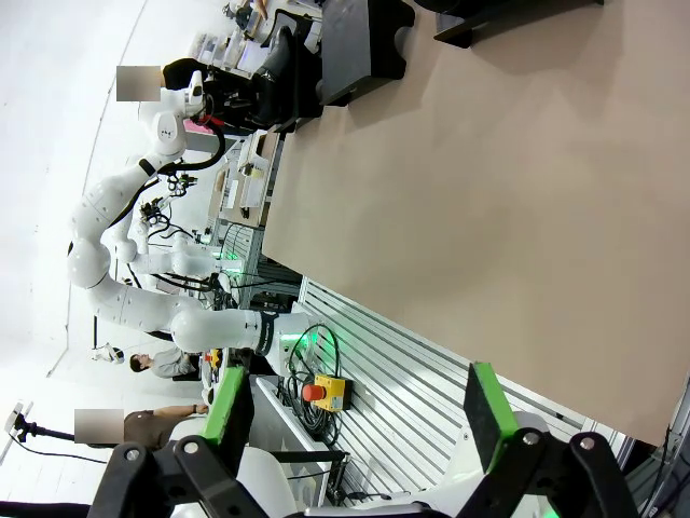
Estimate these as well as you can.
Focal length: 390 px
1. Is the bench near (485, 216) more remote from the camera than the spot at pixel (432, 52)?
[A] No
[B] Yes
[A]
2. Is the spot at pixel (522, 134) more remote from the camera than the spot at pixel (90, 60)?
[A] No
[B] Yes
[A]
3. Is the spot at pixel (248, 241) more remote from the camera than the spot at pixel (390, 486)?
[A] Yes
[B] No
[A]
